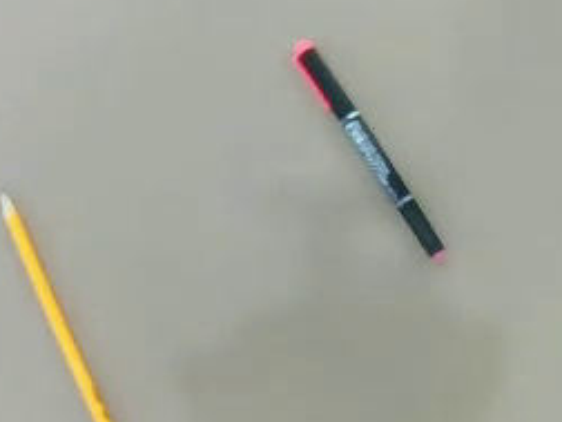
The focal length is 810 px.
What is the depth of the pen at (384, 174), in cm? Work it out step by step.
True size ≈ 13.8 cm
Endpoints: (297, 43), (441, 259)
Size in pixels = √((441 − 297)² + (259 − 43)²) = 260 px
Depth = focal length × true size / size in pixels = 810 × 13.8 / 260 = 43.0 cm
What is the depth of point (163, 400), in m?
0.425
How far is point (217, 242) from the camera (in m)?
0.426
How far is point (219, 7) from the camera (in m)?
0.428
